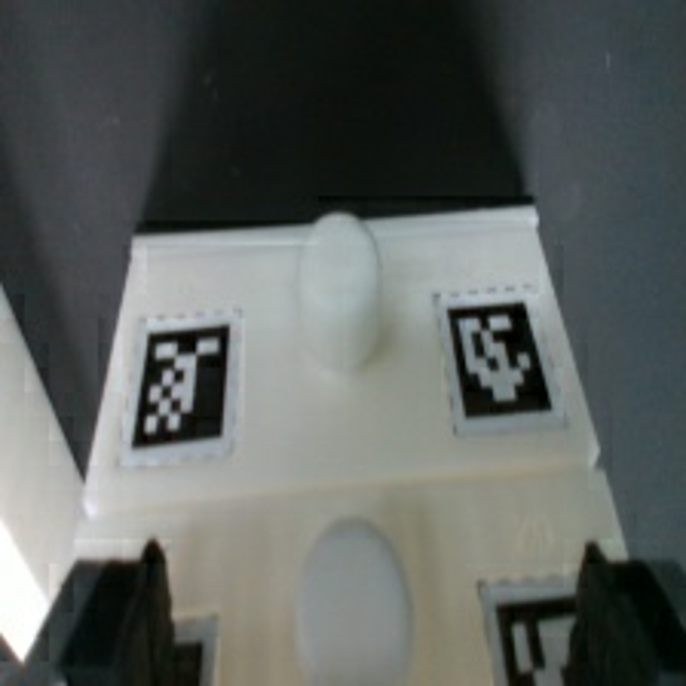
From the lens, the spot at pixel (353, 470) is about 103 mm away.
The spot at pixel (457, 142) appears at a camera distance of 126 mm.
The real-world distance between the spot at pixel (378, 503) and the spot at pixel (111, 182) is approximately 82 mm.
Out of the spot at pixel (326, 102) and the spot at pixel (249, 653), closest to the camera is the spot at pixel (249, 653).
distance from the spot at pixel (457, 142) to the spot at pixel (326, 102) is roughly 35 mm
